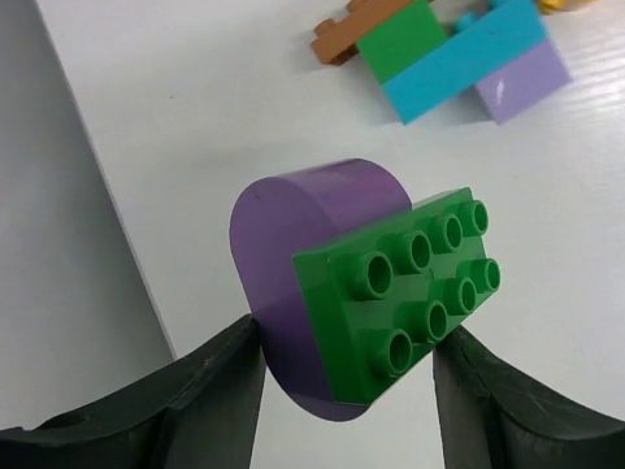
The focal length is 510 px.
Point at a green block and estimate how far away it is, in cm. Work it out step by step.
Location: (391, 287)
Edges: (377, 222), (429, 351)
Apparent span = √((429 - 377)² + (351 - 222)²) = 139 px
True span ≈ 3.1 cm
Distance from the camera = focal length · true span / apparent span = 510 · 3.1 / 139 = 11.4 cm
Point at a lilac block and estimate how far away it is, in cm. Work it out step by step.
Location: (526, 79)
Edges: (511, 62), (536, 103)
Apparent span = √((536 - 511)² + (103 - 62)²) = 48 px
True span ≈ 1.8 cm
Distance from the camera = focal length · true span / apparent span = 510 · 1.8 / 48 = 19.1 cm
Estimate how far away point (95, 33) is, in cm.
24.8
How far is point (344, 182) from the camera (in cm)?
12.0
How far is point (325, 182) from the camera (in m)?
0.117
